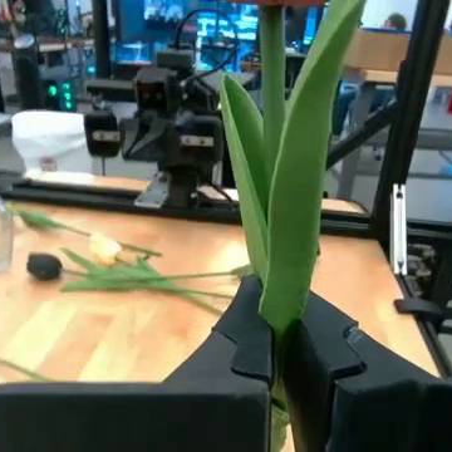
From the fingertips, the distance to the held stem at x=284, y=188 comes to 40 millimetres.
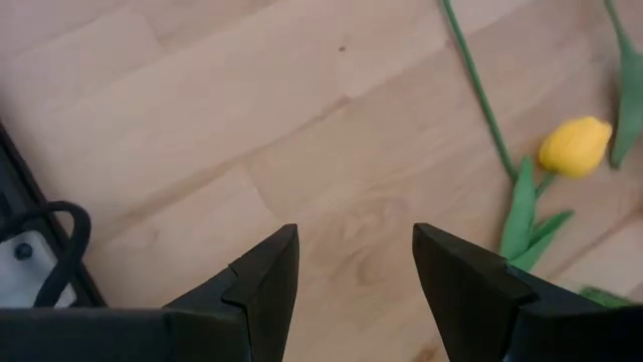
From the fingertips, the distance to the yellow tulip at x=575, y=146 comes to 206 millimetres.
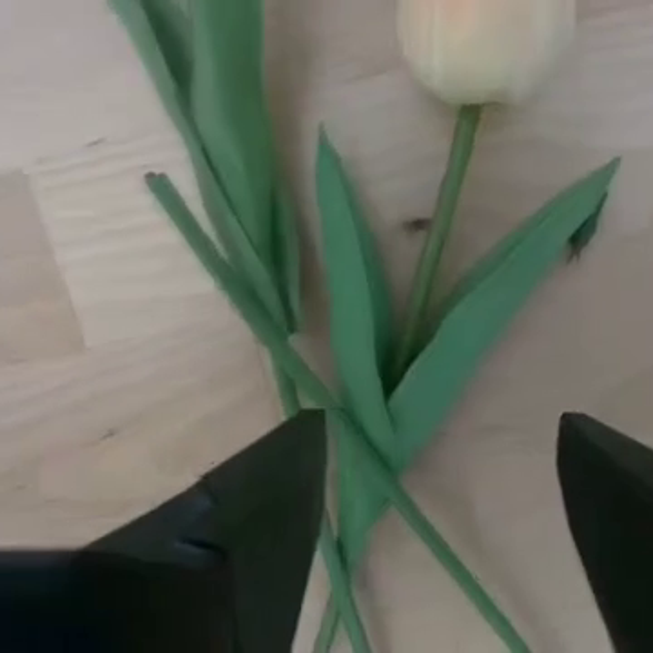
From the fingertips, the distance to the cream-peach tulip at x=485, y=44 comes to 71 millimetres.
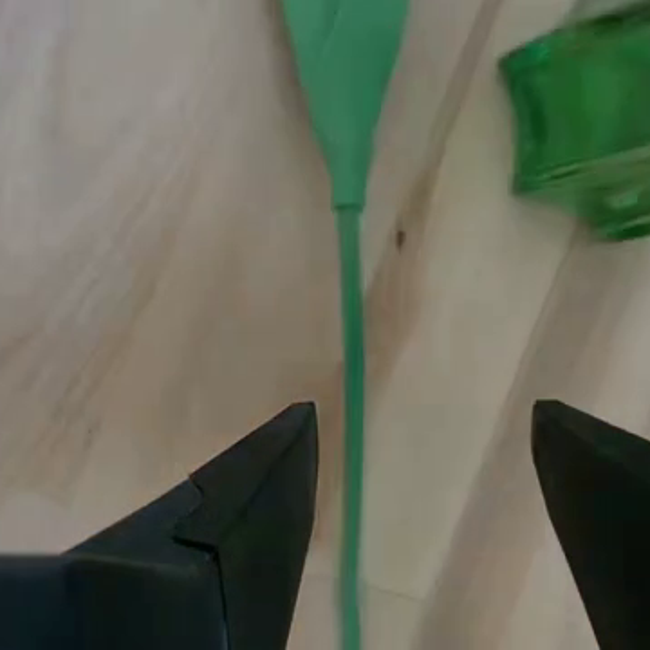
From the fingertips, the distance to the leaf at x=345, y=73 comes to 77 millimetres.
